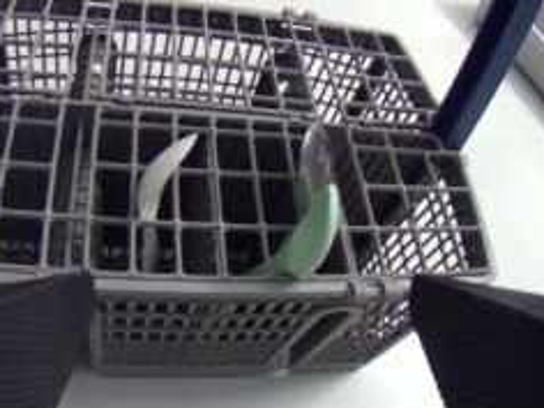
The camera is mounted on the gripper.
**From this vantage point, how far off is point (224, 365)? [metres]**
Around 0.242 m

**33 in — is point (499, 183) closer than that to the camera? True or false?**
True

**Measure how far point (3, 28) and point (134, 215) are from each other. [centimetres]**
Around 11.3 cm

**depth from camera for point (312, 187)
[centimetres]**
Around 16.8 cm

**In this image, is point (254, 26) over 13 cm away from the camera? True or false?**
True

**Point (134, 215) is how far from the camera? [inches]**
Around 6.4 in

